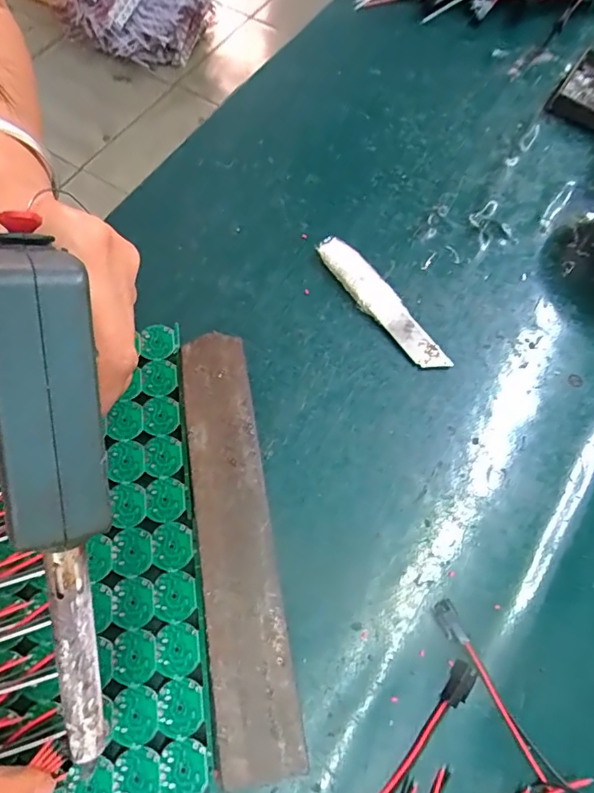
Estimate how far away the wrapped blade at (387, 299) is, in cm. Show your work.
Opposite edges: (323, 239), (441, 368)
Actual size ≈ 10.4 cm
Size in the image = √((441 − 323)² + (368 − 239)²) = 175 px
Focal length ≈ 490 px
Depth = focal length × actual size ÷ size in the image = 490 × 10.4 ÷ 175 = 29.1 cm
